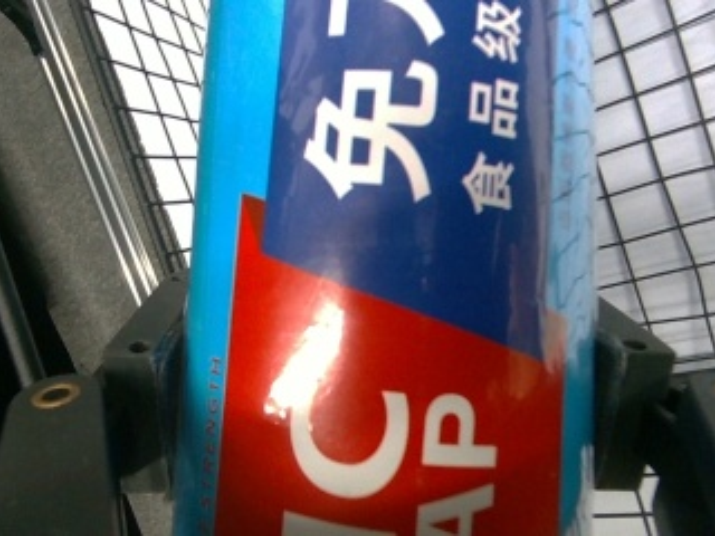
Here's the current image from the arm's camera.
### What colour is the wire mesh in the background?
Black

### I want to know how far the blue-and-red can located at column 398, row 278 is from the camera. Reply in plain English.
It's about 5.9 cm away.

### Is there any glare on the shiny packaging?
Yes, a bright white reflection

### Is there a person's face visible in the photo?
No

### The point at column 282, row 369 is how far from the camera? Reply in plain English.
6.0 cm or so.

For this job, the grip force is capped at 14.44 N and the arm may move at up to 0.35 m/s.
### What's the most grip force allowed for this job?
The grip force is capped at 14.44 N.

### Distance of the point at column 231, row 434 from the lens? Reply in plain English.
That's 6.1 cm.

### distance from camera to the point at column 291, row 360? Reply in plain English.
About 6.0 cm from the camera.

